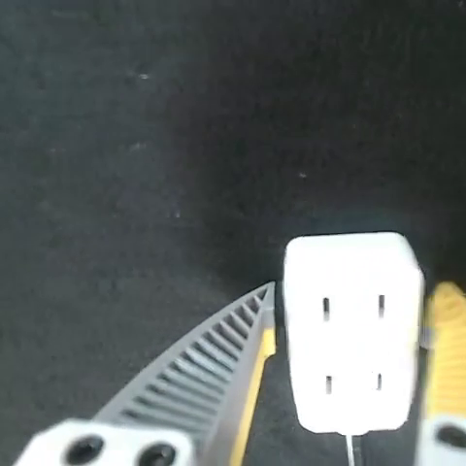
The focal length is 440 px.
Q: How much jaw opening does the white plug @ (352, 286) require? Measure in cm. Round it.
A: My estimate is 3 centimetres.
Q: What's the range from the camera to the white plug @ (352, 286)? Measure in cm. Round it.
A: 9 centimetres from the camera.
